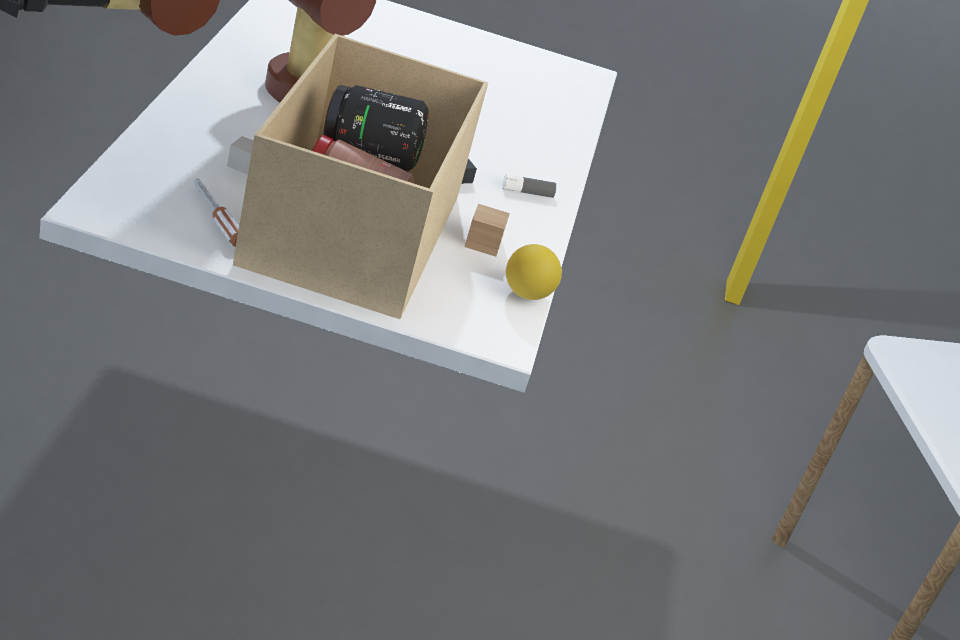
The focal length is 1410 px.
Input: What's the camera's distance to the ball at pixel (533,272)? I need it in feet.
Output: ~5.4 feet
Input: Estimate the distance from the camera to the screwdriver at pixel (220,214). I need it in feet.
Output: ~5.4 feet
Input: Say the depth of the cube at pixel (240,154). I need it in feet.
Output: ~5.7 feet
Input: What's the depth to the spot at pixel (434,112)? I need it in feet.
Output: ~5.8 feet
Input: Estimate the distance from the camera to the spot at pixel (590,219). I need it in feet.
Output: ~11.0 feet
